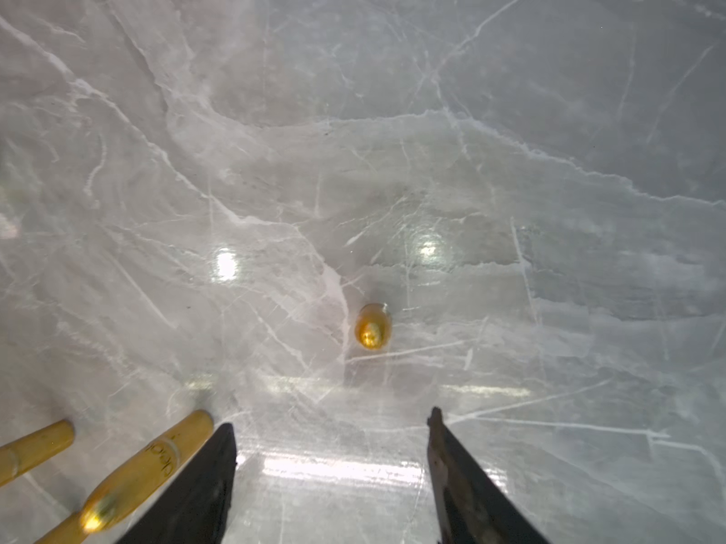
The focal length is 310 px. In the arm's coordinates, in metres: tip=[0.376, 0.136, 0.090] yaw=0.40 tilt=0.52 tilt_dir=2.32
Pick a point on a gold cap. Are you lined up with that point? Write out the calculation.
Gold cap: pixel (372, 327)
Going straight down, the gripper lands at: (360, 365)
Error right in the picture ≈ 0.008 m
Error up in the picture ≈ 0.027 m
Picture right, in the arm's axes = (cos(yaw), sin(yaw)) = (cos(0.40), sin(0.40)) = (0.921, 0.389)
Picture up, in the arm's axes = (-sin(yaw), cos(yaw)) = (-0.389, 0.921)
Move = error right * picture right + error up * picture up = 0.008 * (0.921, 0.389) + 0.027 * (-0.389, 0.921) = (-0.003, 0.028) m
New position = tip + move = (0.376, 0.136) + (-0.003, 0.028) = (0.373, 0.164) m
Distance to move = sqrt((-0.003)^2 + 0.028^2) = 0.028 m
Lined up (within 0.02 m)? 0.028 >= 0.02, so no
